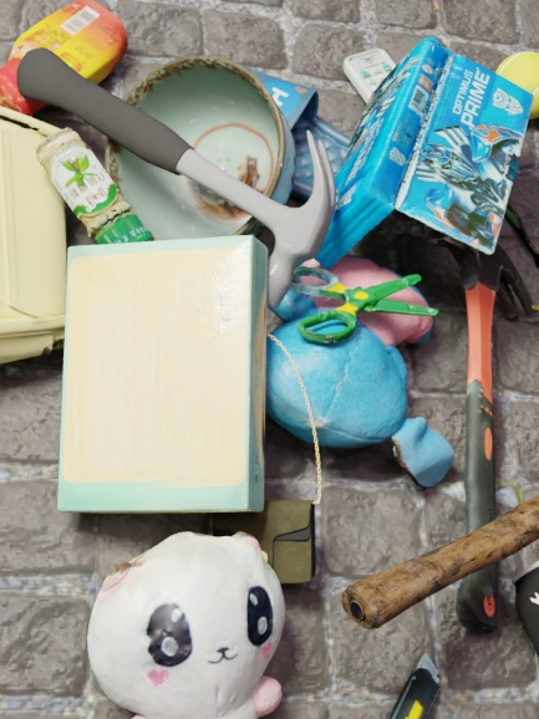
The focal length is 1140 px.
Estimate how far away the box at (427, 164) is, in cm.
95.9
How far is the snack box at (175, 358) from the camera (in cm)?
81.3
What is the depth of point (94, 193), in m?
0.867
